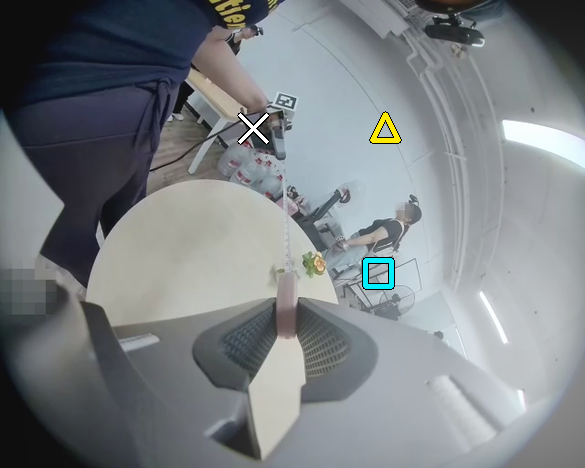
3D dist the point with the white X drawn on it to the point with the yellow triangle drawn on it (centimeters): 215
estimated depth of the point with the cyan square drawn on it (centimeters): 263
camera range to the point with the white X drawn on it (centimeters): 33
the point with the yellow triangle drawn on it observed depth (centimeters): 144
